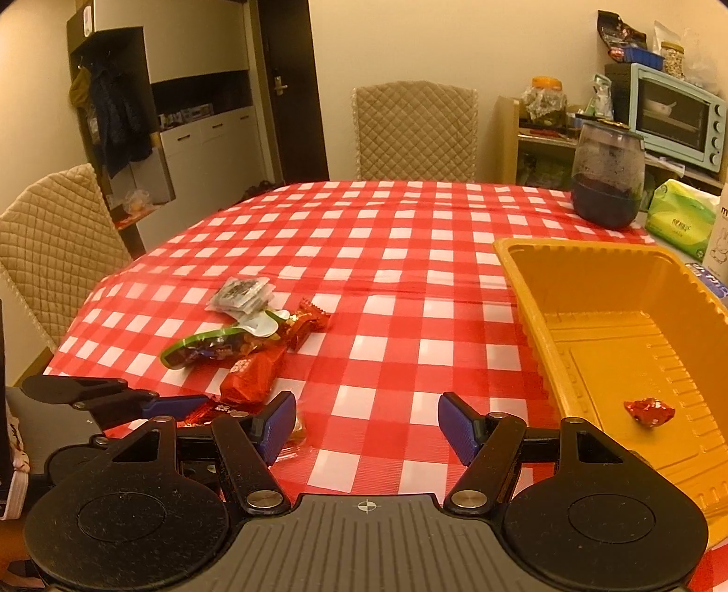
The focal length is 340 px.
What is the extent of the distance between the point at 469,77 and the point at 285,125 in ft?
7.50

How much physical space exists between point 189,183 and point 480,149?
194.5 centimetres

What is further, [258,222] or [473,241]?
[258,222]

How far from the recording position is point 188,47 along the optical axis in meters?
1.81

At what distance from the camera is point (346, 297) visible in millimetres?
345

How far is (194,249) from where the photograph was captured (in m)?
0.49

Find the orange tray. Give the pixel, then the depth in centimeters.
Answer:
(600,291), 28.0 centimeters

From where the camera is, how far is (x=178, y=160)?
202.3cm

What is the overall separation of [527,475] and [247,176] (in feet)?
10.29

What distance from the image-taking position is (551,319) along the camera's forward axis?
288 mm

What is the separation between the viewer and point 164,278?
0.41m

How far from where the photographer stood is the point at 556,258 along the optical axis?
0.28m

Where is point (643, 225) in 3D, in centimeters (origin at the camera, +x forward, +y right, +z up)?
(45.7, 48.8, 13.2)

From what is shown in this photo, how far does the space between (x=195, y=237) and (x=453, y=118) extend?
3.033 feet

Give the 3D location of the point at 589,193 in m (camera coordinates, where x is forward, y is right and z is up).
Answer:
(0.438, 0.345, 0.162)

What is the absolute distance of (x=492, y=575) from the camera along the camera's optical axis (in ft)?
0.12

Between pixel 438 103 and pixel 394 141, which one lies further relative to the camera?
pixel 394 141

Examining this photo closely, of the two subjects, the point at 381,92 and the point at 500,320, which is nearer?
the point at 500,320
